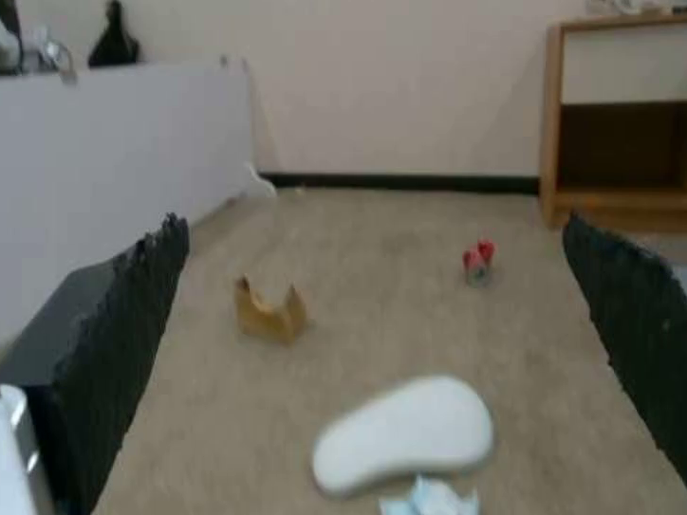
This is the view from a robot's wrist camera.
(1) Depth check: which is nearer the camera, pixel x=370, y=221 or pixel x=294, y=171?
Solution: The closer one is pixel x=370, y=221.
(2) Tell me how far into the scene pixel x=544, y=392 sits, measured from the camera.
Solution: Depth: 77.0 centimetres.
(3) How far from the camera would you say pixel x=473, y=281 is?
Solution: Roughly 110.1 centimetres from the viewpoint.
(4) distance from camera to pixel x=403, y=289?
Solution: It's 110.4 centimetres away.
